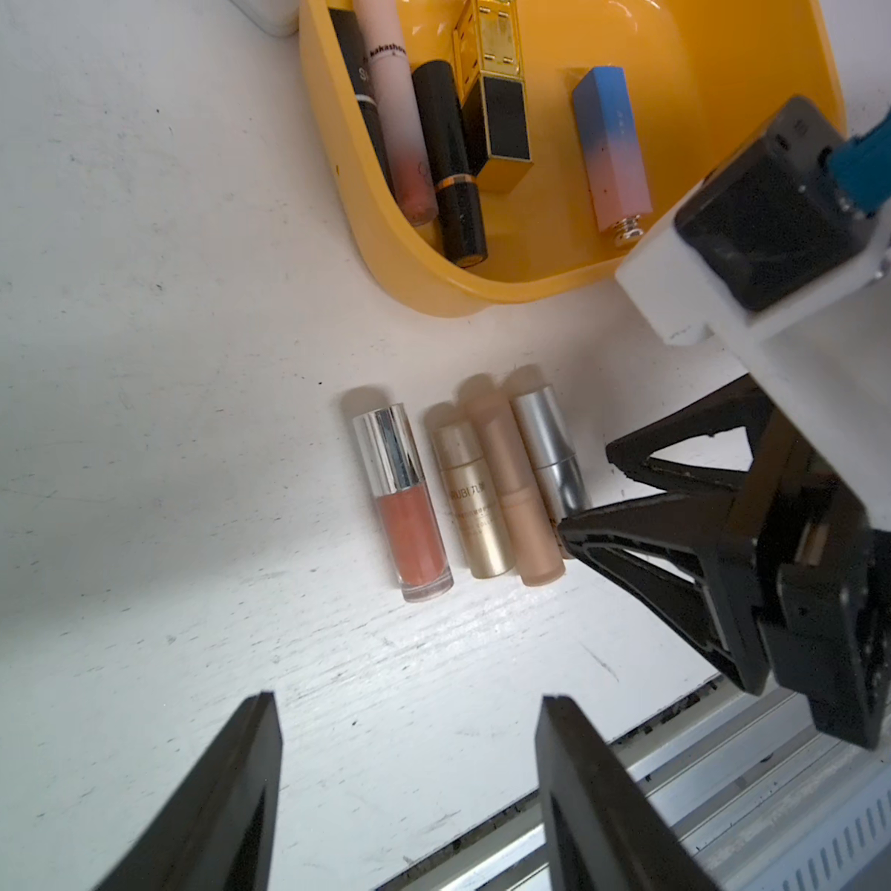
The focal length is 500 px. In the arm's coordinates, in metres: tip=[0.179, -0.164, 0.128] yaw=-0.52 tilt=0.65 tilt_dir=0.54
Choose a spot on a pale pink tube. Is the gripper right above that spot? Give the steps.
Pale pink tube: at (388, 82)
Spot straight below the gripper: (325, 596)
Gap right in the picture ≈ 0.019 m
Gap up in the picture ≈ 0.199 m
Picture right, in the arm's axes = (cos(yaw), sin(yaw)) = (cos(-0.52), sin(-0.52)) = (0.868, -0.497)
Picture up, in the arm's axes = (-sin(yaw), cos(yaw)) = (0.497, 0.868)
Move = gap right × picture right + gap up × picture up = 0.019 × (0.868, -0.497) + 0.199 × (0.497, 0.868) = (0.115, 0.163) m
Goal = tip + move = (0.179, -0.164) + (0.115, 0.163) = (0.294, -0.001) m
Length of the move = √(0.115² + 0.163²) = 0.199 m
Lined up (within 0.02 m)? 0.199 ≥ 0.02, so no
